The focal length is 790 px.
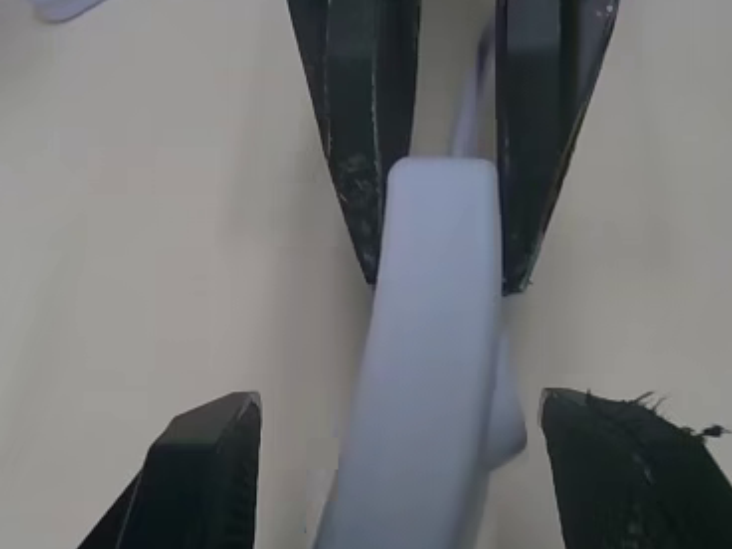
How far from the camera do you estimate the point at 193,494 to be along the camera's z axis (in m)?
0.071

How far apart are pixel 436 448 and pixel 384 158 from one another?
1.91 inches

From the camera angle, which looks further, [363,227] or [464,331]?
[363,227]

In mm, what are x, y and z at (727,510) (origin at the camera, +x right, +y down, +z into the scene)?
(31, 20, 67)

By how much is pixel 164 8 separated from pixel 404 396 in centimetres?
24.9

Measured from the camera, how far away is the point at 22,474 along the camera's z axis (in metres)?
0.195

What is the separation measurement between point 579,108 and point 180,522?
0.073 metres

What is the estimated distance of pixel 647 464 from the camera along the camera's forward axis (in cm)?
7.2

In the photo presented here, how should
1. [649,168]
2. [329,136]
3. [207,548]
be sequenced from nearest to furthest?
[207,548]
[329,136]
[649,168]

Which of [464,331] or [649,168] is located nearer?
[464,331]

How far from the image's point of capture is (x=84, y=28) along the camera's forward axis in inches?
11.86

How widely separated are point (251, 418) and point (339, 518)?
19mm

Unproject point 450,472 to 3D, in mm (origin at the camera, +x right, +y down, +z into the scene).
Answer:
(8, 20, 78)

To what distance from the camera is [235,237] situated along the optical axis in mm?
217

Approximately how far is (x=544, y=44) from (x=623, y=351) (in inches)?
3.36

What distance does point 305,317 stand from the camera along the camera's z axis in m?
0.195

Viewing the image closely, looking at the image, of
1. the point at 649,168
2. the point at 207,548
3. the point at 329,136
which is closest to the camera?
the point at 207,548

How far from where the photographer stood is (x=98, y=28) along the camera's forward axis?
298 millimetres

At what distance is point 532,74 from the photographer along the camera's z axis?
0.344 ft

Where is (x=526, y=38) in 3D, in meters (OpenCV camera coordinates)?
(0.020, -0.030, 0.105)

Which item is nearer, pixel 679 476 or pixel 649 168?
pixel 679 476

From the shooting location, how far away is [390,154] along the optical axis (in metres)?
0.116
